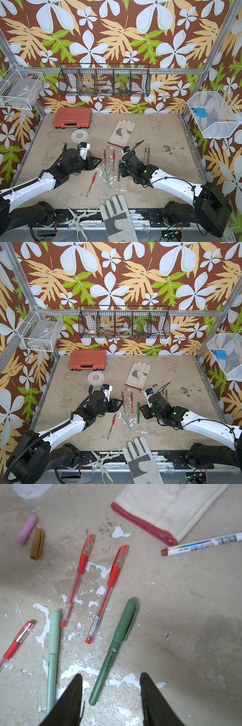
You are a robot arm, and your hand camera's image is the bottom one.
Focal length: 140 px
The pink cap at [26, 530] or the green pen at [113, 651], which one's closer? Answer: green pen
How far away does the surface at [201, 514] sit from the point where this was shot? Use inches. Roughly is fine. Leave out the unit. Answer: 8
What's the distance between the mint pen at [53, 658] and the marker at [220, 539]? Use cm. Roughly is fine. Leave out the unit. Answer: 27
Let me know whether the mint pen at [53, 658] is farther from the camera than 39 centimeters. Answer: nope
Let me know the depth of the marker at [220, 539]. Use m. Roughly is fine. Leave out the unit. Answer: 0.19
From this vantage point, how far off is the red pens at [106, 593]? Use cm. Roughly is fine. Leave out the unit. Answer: 20
